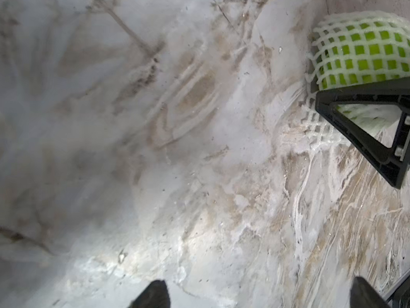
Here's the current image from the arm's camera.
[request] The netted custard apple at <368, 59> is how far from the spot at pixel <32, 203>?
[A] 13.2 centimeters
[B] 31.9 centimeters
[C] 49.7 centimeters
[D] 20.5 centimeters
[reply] D
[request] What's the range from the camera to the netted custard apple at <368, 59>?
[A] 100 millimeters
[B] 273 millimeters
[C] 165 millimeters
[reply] C
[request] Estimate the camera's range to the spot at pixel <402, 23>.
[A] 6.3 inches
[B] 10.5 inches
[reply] A
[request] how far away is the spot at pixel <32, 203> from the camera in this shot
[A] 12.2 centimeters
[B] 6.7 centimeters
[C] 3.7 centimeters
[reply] A
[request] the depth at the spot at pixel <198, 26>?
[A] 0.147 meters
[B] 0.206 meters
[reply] A
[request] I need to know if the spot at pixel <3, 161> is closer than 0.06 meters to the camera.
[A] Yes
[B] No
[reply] B
